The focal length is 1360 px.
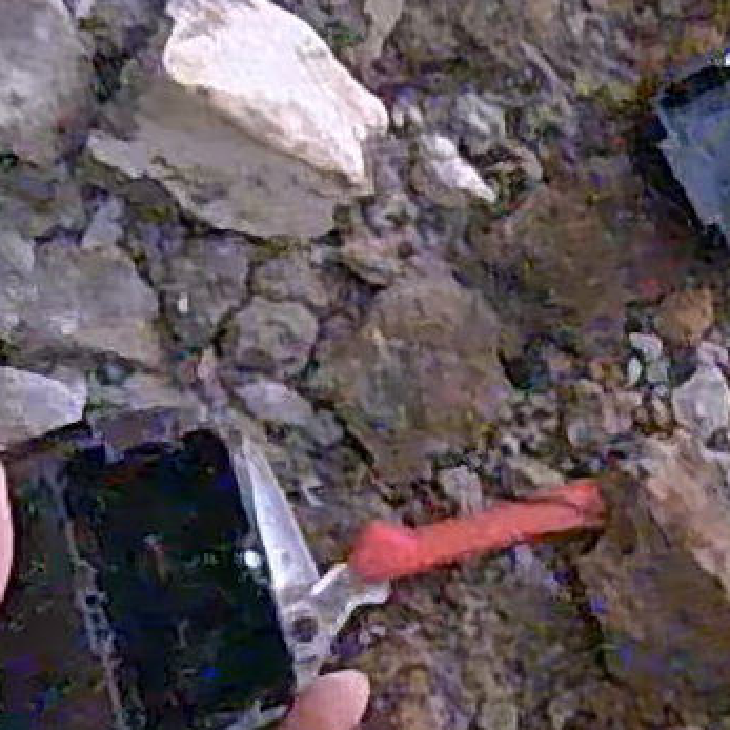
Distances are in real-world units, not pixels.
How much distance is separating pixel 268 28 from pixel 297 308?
9.9 centimetres

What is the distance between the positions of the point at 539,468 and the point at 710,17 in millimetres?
182

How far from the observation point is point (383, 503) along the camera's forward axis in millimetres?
488

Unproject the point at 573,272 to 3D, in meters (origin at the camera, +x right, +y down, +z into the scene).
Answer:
(0.077, -0.034, 0.497)

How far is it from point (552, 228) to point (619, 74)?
0.064m

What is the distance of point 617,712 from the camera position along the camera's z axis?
49.5 cm

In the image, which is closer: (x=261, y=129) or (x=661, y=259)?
(x=261, y=129)

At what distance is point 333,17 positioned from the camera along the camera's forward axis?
1.622 ft

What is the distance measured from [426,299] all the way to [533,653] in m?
0.131

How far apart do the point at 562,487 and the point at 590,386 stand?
3.9cm

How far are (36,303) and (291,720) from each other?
0.743 ft

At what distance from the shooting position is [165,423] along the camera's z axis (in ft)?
0.979

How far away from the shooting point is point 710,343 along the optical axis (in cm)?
50.0

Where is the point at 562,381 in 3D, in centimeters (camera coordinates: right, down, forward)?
(7.2, 0.6, 49.7)

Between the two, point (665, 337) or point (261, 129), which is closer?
point (261, 129)

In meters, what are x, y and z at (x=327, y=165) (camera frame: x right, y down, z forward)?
(-0.013, -0.068, 0.463)

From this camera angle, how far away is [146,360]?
0.486m

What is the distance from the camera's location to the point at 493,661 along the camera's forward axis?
49.1 cm

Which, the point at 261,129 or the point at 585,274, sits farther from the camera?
the point at 585,274

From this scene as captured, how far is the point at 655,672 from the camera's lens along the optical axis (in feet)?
1.616

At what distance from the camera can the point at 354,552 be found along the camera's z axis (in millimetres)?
470
